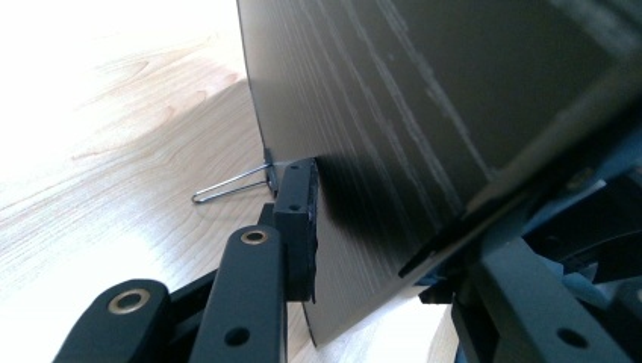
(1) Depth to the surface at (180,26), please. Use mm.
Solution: Maybe 390 mm.
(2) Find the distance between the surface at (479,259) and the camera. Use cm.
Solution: Around 6.5 cm.
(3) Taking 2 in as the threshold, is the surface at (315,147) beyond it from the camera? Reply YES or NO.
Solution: YES
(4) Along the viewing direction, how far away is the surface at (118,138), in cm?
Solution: Depth: 28.1 cm.
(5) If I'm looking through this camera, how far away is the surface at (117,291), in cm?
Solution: 6.0 cm or so.
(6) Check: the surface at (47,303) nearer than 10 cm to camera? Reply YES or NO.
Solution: NO
